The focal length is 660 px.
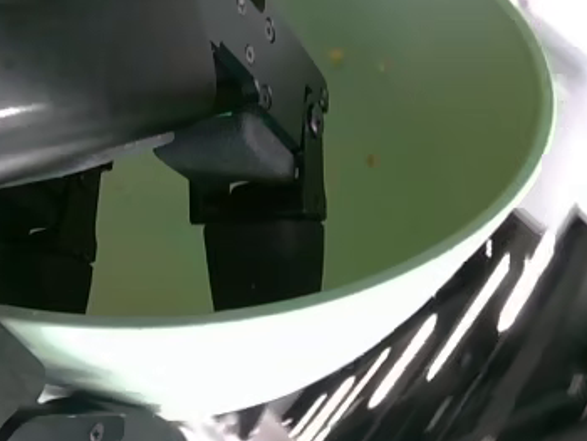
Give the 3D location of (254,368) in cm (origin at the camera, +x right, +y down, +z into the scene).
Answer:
(-0.8, 2.9, 12.5)

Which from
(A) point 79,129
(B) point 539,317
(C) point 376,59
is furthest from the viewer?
(B) point 539,317

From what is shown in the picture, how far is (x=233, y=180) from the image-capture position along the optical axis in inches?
5.20

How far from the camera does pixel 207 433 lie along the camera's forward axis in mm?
2497

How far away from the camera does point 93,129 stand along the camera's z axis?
2.91 inches

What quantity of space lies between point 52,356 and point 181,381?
2.6 centimetres

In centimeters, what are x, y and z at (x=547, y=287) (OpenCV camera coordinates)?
(219.8, 59.6, 587.8)

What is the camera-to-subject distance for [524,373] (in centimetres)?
548.0

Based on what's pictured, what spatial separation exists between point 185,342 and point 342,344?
0.04 metres

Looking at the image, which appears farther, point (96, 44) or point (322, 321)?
point (322, 321)

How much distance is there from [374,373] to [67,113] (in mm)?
6844

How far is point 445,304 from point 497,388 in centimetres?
115.2

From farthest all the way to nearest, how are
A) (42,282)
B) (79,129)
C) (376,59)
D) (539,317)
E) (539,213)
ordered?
(539,317) > (539,213) > (376,59) > (42,282) > (79,129)

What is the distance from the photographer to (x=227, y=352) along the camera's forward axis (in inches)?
4.57

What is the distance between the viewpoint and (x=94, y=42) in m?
0.07

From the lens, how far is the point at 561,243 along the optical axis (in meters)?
6.04

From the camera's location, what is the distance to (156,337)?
10.6 centimetres

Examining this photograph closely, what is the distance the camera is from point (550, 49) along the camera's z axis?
1.34m

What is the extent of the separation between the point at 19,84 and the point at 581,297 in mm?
6010

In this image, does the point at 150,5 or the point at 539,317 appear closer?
the point at 150,5

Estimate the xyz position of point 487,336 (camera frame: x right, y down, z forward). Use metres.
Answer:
(1.756, 1.064, 6.077)

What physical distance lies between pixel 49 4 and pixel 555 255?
21.007 ft

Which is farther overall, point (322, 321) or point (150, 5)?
point (322, 321)
